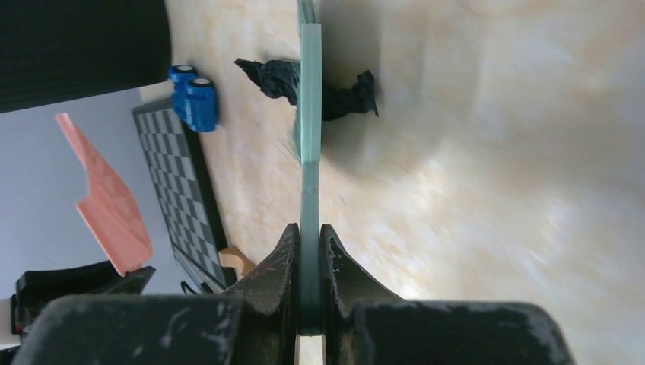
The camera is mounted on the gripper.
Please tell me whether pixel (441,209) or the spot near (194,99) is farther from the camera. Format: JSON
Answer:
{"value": "spot near (194,99)"}
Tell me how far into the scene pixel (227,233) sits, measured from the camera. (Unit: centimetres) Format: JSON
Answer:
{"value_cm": 51.0}
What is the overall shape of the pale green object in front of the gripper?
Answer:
Long, thin and straight
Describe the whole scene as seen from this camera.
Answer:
A black gripper holds a long pale green object above a light, glossy, mottled surface, with some crumpled dark material near it. To the left are a small blue object and a dark-edged checkered board. A salmon-pink piece on a black mount and a large dark shape are at the left edge.
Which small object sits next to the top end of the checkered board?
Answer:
A small blue object
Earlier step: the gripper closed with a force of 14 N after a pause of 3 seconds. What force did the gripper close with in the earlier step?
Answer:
14 N
